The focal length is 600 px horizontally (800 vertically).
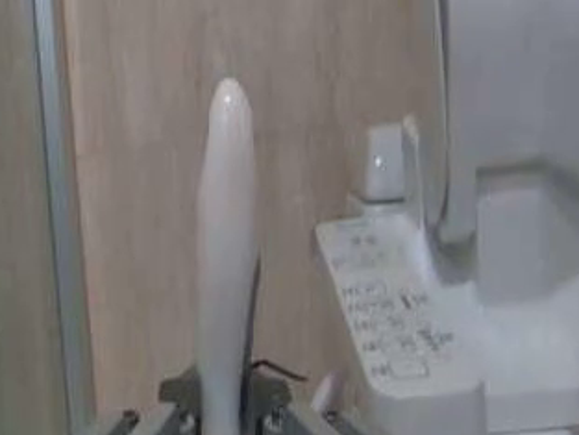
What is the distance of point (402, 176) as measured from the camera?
68.7 centimetres

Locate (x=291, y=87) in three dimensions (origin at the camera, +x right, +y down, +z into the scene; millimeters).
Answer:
(-1, -124, 773)

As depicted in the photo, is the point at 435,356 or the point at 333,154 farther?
the point at 333,154

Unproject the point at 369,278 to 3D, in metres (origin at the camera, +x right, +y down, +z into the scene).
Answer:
(0.062, 0.037, 0.502)

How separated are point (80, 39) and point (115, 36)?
0.047m

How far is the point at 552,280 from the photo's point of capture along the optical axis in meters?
0.532

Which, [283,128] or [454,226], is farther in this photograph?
[283,128]

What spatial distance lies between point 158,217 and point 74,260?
117mm

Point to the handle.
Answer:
[226,219]

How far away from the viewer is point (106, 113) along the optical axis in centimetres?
76.2

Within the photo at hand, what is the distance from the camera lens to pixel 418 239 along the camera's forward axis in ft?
1.861

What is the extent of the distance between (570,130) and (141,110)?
489 mm

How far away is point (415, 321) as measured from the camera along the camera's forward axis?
42.6cm

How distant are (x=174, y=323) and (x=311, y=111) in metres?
0.268

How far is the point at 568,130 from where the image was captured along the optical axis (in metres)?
0.508

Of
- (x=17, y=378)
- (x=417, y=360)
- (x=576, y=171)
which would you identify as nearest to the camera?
(x=417, y=360)

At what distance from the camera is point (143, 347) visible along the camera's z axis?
0.755 meters

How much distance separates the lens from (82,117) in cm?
75.9
